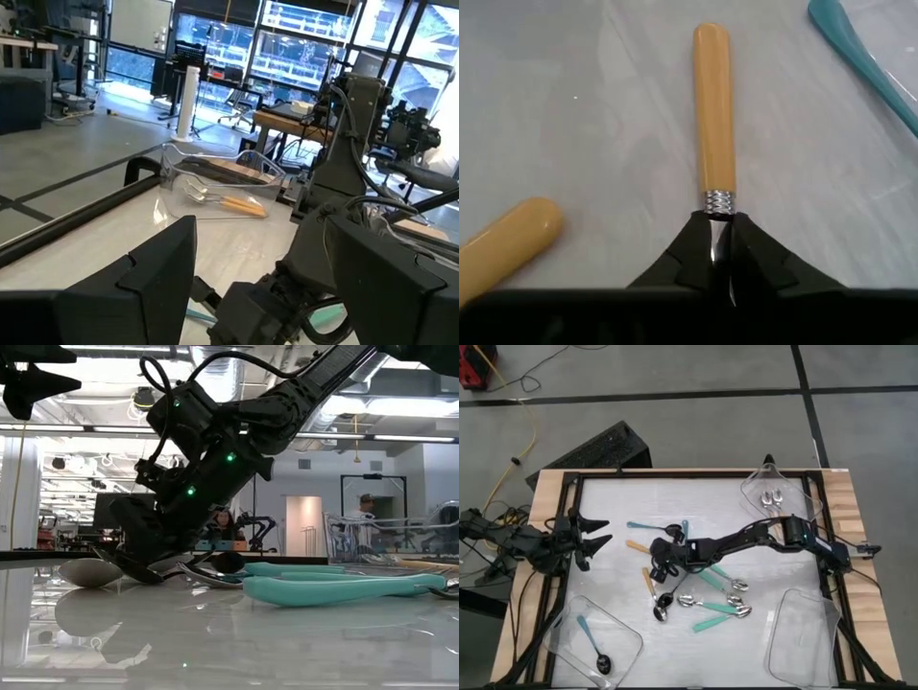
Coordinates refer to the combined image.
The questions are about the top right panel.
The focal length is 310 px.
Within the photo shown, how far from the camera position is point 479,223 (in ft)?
0.32

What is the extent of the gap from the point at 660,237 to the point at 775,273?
0.04m

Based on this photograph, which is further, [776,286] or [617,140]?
[617,140]

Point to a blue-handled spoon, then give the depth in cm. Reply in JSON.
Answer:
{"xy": [897, 96], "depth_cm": 12.4}

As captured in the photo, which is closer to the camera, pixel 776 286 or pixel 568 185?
pixel 776 286

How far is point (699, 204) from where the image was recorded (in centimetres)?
10.4

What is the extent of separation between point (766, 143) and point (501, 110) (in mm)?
98

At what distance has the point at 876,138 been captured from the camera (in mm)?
117

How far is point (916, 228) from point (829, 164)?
35mm

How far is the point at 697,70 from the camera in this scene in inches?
4.95

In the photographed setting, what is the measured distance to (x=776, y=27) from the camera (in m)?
0.14

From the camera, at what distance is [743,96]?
123 mm

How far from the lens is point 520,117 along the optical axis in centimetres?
11.3

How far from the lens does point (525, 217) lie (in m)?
0.09

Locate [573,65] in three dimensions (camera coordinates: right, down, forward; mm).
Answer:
(-46, -43, 124)

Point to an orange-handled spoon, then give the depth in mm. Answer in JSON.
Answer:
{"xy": [713, 106], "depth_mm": 120}

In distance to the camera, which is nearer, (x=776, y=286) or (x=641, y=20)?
(x=776, y=286)

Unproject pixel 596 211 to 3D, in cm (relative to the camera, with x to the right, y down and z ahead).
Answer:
(-3.0, 1.3, 10.0)

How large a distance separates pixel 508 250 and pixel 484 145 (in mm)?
42
